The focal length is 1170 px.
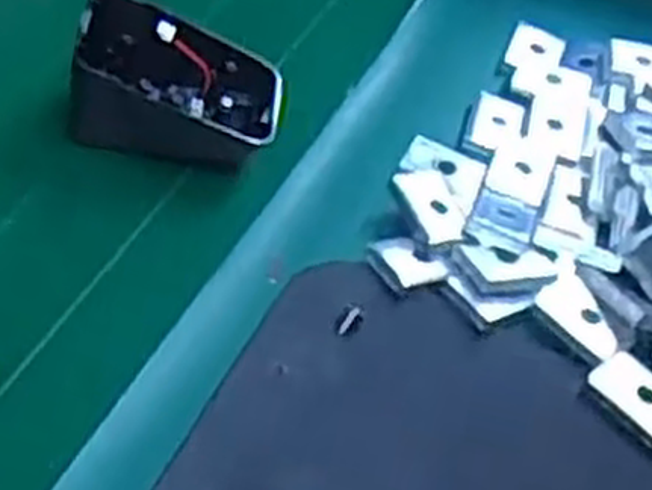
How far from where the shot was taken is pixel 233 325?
340 mm

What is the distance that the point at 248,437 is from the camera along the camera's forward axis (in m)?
0.303

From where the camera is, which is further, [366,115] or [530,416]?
[366,115]

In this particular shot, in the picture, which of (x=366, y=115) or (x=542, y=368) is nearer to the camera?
(x=542, y=368)

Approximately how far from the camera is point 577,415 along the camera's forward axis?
1.116ft

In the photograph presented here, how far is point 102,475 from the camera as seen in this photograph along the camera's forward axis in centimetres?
29.8

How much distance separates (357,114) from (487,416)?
5.04 inches

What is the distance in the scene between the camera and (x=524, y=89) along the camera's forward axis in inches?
16.95

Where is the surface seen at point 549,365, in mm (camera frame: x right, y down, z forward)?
(66, 35, 350)

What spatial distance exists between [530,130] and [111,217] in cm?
15.3

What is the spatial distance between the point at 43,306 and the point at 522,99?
189 mm

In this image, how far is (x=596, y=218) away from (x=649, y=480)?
9.5 centimetres

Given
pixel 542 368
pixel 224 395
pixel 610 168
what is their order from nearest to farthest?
pixel 224 395 → pixel 542 368 → pixel 610 168

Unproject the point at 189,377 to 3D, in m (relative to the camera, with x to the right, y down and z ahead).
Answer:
(-0.038, 0.037, 0.325)

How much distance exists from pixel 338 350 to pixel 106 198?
0.323 feet

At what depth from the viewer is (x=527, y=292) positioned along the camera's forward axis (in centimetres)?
36.1

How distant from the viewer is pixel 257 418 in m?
0.308

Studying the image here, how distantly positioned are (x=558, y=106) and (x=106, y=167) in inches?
6.37

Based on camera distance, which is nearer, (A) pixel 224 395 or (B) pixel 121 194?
(A) pixel 224 395

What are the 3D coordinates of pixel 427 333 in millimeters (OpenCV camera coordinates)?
(29, 26, 345)

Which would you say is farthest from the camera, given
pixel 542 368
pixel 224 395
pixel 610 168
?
pixel 610 168

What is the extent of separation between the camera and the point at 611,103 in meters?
0.442

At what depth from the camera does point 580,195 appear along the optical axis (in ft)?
1.300
